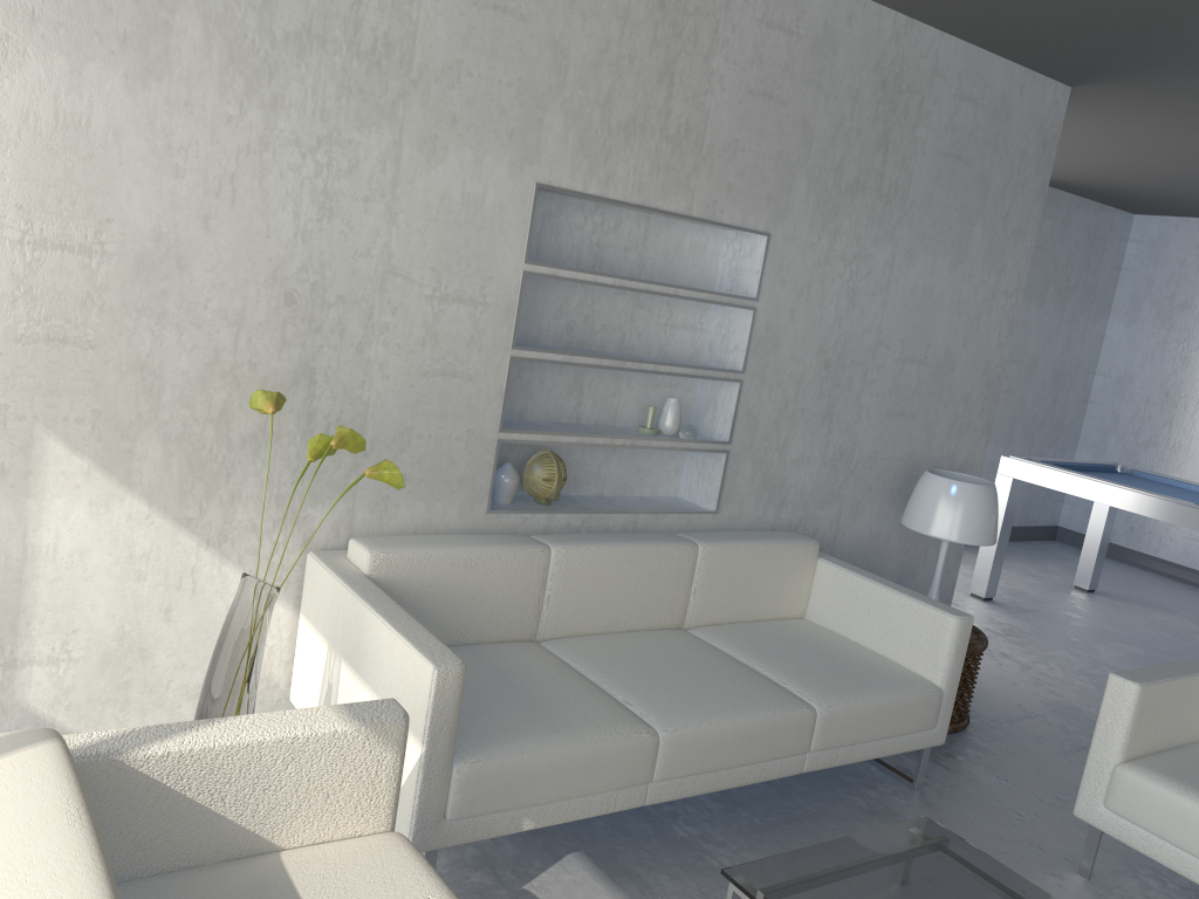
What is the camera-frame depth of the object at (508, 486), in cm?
329.3
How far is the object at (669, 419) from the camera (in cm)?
360.3
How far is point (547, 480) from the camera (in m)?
3.31
